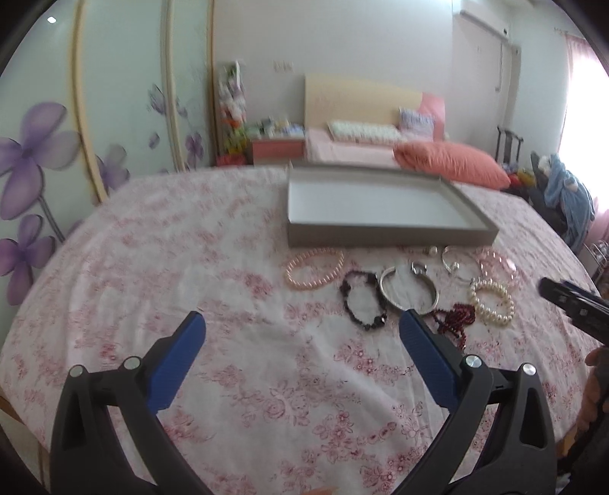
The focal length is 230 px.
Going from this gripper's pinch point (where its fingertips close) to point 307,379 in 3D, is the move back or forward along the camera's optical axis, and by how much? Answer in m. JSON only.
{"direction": "forward", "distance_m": 0.025}

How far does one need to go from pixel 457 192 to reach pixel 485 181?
108.2cm

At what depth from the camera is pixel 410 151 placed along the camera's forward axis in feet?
4.184

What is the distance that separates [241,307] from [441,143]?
5.066 ft

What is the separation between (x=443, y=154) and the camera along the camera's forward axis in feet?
3.524

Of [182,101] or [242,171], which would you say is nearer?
[242,171]

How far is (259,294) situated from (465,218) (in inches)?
14.76

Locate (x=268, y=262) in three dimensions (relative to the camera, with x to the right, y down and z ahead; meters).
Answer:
(-0.039, 0.015, 0.253)

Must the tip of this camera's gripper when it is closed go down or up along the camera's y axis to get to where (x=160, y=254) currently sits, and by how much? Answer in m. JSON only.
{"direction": "up", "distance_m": 0.027}

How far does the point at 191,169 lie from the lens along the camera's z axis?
1575 millimetres

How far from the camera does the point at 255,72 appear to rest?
167.7cm

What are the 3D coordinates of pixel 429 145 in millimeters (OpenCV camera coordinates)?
(769, -632, 1182)

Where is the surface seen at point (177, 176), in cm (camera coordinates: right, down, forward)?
(-28.6, -16.4, 45.7)

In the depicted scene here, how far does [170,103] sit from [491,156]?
11.612 feet

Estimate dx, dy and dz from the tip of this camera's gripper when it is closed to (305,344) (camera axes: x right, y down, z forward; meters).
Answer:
(0.002, 0.043, 0.049)

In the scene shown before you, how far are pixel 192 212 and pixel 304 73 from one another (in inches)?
82.30

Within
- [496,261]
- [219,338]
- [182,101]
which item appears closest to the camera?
[219,338]

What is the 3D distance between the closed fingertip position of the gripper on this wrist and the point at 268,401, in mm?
80

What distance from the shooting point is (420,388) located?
14.5 cm

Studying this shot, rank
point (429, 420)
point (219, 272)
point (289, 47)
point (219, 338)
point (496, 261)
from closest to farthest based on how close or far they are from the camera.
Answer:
point (429, 420) → point (219, 338) → point (219, 272) → point (496, 261) → point (289, 47)

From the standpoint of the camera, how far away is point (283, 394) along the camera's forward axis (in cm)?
14.6

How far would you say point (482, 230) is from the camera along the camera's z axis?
265mm

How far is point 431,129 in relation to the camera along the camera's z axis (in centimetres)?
188.1

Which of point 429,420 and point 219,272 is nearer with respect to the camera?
point 429,420

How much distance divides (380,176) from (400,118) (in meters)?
2.002

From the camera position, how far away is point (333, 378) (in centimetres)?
15.6

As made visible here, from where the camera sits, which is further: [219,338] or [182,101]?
[182,101]
